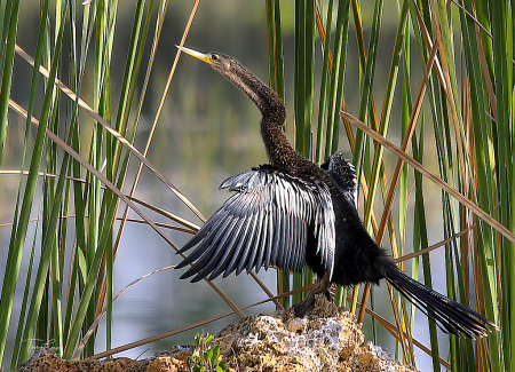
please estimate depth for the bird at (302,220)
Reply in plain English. Roughly 1.43 metres.
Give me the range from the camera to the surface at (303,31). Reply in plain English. Around 1.59 metres.
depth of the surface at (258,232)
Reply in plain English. Roughly 1.37 metres from the viewpoint.
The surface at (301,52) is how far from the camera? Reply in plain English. 1.60 metres from the camera.
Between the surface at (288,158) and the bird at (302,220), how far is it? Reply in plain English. Around 0.25 metres.
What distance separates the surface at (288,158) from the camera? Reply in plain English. Approximately 1.65 metres.
